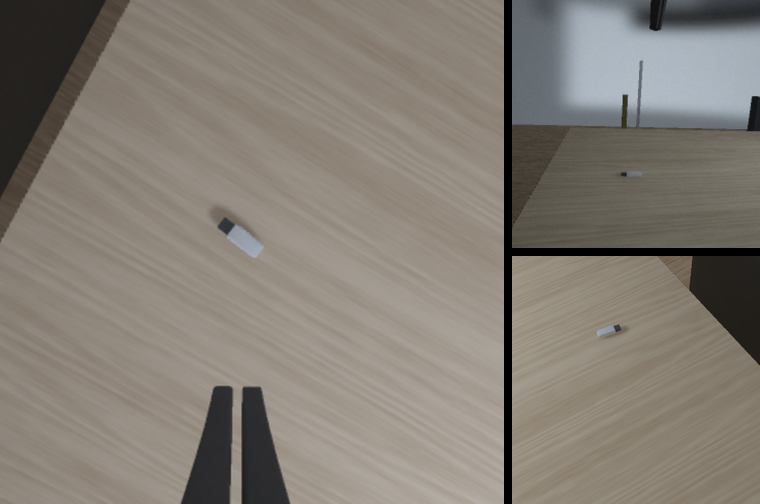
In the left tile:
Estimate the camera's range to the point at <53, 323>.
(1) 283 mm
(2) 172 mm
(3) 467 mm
3
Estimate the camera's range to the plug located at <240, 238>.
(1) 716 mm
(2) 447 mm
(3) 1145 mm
2
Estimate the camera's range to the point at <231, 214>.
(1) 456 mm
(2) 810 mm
1
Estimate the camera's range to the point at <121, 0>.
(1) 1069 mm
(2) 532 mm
1
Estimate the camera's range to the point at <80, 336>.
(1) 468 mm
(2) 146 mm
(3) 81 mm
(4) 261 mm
1
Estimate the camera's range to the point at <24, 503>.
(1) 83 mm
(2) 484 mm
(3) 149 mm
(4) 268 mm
2
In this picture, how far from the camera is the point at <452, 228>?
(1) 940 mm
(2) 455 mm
2
